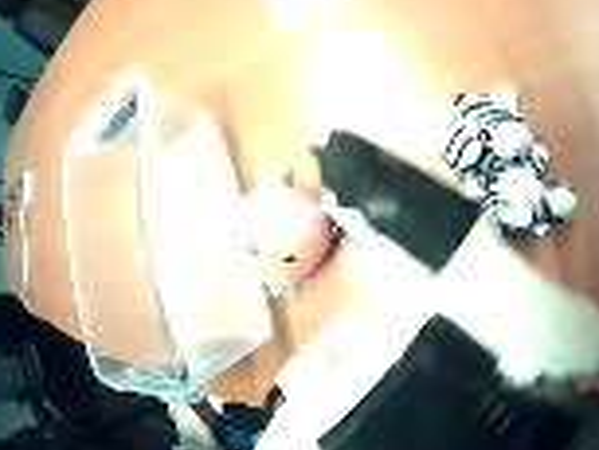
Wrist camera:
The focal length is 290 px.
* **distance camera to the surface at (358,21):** 366 mm
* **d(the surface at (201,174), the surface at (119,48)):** 657 mm
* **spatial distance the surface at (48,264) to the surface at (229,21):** 1177 mm
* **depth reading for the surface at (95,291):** 453 mm
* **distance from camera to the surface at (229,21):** 474 mm
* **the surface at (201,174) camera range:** 395 mm
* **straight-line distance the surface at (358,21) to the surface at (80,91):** 1000 mm
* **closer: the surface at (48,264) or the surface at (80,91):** The surface at (80,91)
